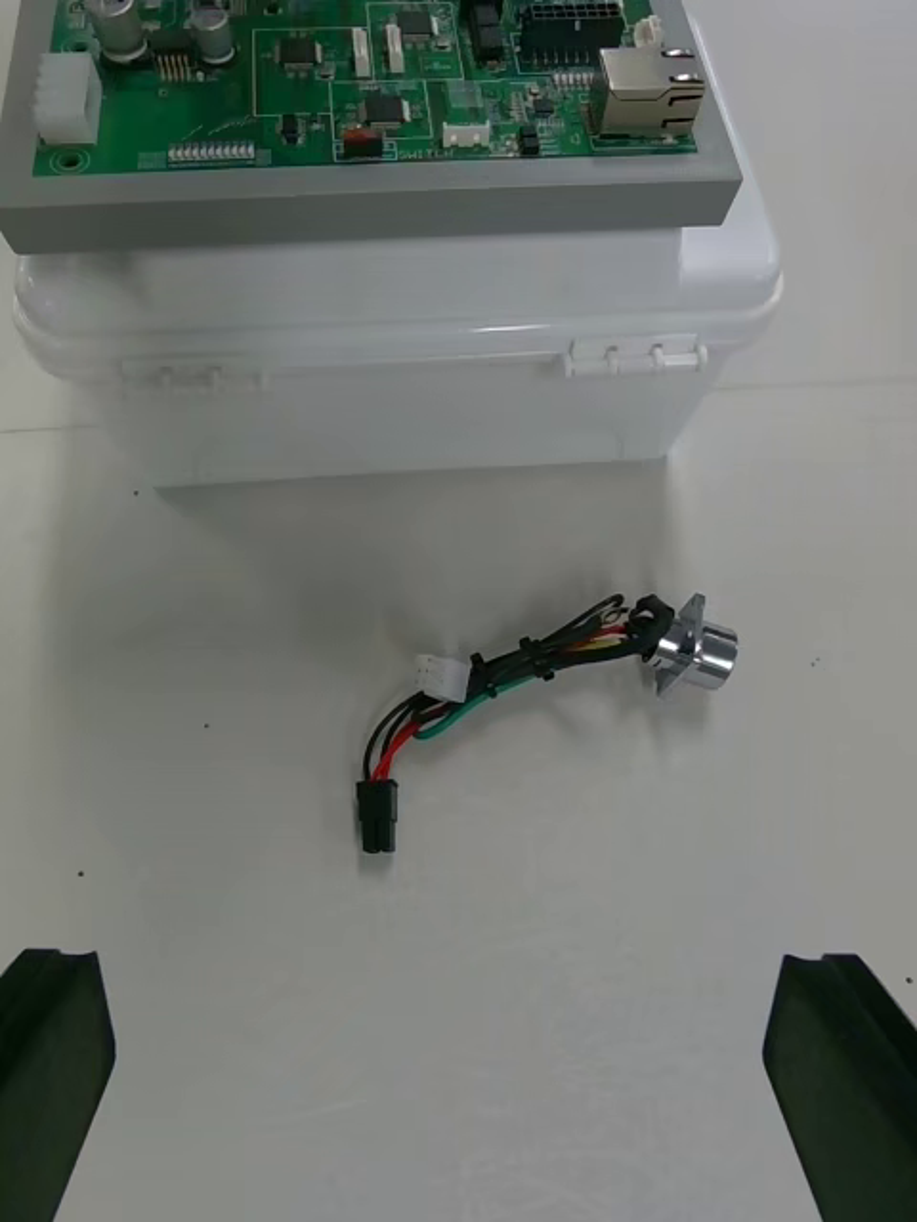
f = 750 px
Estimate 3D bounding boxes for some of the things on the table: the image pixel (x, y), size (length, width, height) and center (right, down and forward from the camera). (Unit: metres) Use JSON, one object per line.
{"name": "wire harness with connector", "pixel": [677, 644], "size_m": [0.153, 0.053, 0.042], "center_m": [0.028, 0.033, 0.285]}

